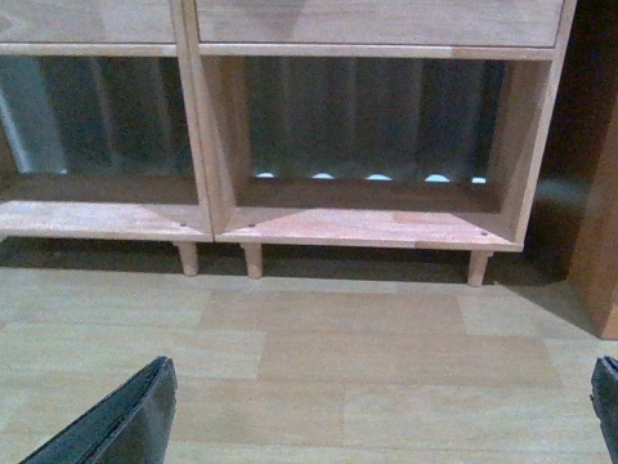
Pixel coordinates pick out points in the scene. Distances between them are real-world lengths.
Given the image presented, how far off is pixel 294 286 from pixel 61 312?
1.428 feet

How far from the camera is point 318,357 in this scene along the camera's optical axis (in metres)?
0.86

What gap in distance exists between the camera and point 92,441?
0.246 feet

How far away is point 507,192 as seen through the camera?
1011 millimetres

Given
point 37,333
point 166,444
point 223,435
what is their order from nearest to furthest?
1. point 166,444
2. point 223,435
3. point 37,333

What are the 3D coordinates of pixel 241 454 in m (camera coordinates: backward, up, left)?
(-0.704, -0.310, 0.094)

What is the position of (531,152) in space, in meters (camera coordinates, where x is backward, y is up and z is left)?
(-0.914, 0.144, -0.403)

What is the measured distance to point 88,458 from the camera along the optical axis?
0.07m

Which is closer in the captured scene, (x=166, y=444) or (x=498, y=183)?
(x=166, y=444)

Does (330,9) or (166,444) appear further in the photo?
(330,9)

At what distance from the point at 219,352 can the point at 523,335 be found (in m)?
0.54

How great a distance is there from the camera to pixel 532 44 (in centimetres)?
81.9

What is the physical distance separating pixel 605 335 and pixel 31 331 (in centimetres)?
102.0

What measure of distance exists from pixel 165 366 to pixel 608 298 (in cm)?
94.8

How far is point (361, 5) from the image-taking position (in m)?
0.81

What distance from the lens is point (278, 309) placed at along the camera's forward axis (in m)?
0.96

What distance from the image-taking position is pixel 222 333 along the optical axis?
0.91m

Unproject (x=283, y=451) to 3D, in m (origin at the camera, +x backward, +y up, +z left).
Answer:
(-0.706, -0.309, 0.035)

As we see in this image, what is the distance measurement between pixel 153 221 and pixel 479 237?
0.65 metres

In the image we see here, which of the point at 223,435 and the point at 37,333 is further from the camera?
the point at 37,333

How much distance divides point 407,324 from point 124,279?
1.852 ft

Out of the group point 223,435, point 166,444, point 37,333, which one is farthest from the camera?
point 37,333

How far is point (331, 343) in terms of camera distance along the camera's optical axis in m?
0.89
